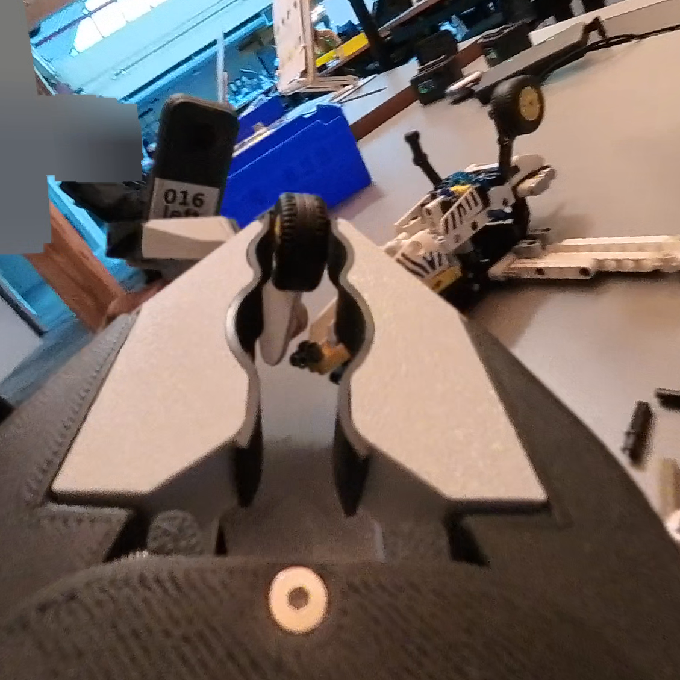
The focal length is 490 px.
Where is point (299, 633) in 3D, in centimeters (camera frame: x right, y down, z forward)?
(-0.4, 2.8, 5.3)

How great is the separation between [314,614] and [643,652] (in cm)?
3.4

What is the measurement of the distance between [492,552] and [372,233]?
428 millimetres

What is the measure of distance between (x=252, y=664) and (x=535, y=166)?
1.069ft

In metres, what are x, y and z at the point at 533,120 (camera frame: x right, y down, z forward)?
(0.102, -0.118, 0.252)

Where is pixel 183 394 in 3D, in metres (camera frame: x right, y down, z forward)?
(-0.026, 0.008, 0.078)

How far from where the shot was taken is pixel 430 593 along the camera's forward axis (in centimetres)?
5.6

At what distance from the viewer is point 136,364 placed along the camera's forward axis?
0.269 feet

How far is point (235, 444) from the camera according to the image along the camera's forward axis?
0.238ft

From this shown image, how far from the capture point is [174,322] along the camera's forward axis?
0.09m

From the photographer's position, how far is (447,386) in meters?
0.08

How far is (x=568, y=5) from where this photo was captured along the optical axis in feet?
7.55

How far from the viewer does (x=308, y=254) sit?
138 mm

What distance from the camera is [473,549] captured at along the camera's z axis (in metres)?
0.07

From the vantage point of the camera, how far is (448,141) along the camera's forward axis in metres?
0.57

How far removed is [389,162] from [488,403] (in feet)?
2.00

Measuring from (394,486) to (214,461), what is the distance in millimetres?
26
